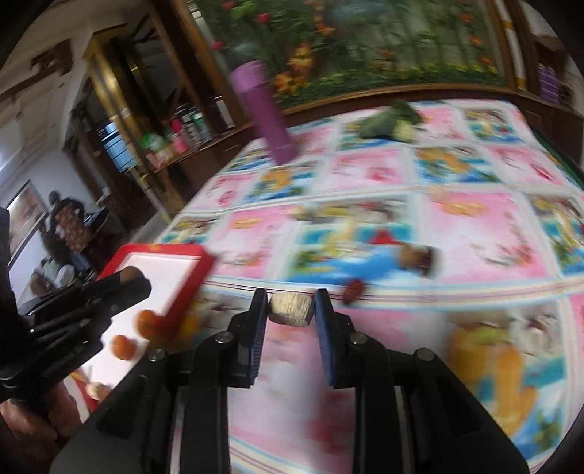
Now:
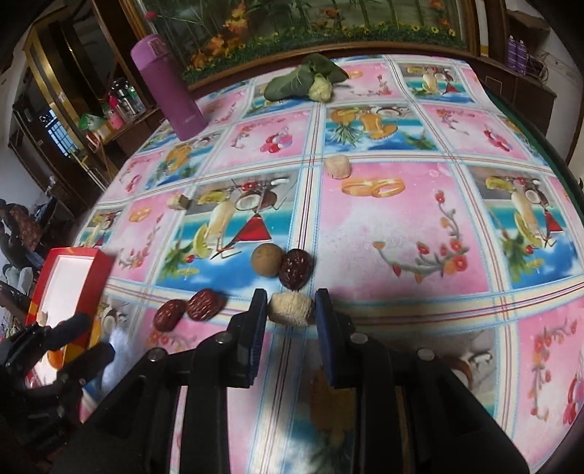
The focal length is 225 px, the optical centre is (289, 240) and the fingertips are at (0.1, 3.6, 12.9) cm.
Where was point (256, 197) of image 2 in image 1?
[375, 213]
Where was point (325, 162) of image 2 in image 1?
[425, 190]
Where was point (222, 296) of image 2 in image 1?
[362, 287]
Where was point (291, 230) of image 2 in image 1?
[414, 237]
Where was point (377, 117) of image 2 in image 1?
[454, 157]
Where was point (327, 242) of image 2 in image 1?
[442, 245]
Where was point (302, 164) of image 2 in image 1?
[407, 191]
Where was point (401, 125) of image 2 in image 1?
[473, 163]
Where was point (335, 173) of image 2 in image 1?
[436, 199]
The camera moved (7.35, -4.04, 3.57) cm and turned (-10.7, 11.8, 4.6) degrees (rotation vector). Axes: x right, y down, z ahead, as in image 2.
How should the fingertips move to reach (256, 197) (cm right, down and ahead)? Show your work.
Match in image 1: (375, 213)
Lens distortion: too large to triangulate
Depth ≈ 20.5 cm
Right of the camera ≈ -3.1 cm
Down from the camera ≈ -4.1 cm
From the fingertips = (right, down, depth) - fingertips = (-3.1, -4.1, 20.5) - (0.1, 3.6, 12.9) = (-3.2, -7.7, 7.6) cm
Is that point where the fingertips would close? no
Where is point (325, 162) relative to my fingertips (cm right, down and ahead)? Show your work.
Match in image 1: (425, 190)
Lens distortion: too large to triangulate
Depth ≈ 18.7 cm
Right of the camera ≈ 3.1 cm
Down from the camera ≈ -6.8 cm
From the fingertips = (right, down, depth) - fingertips = (3.1, -6.8, 18.7) - (0.1, 3.6, 12.9) = (3.0, -10.4, 5.8) cm
Is that point where the fingertips would close? no
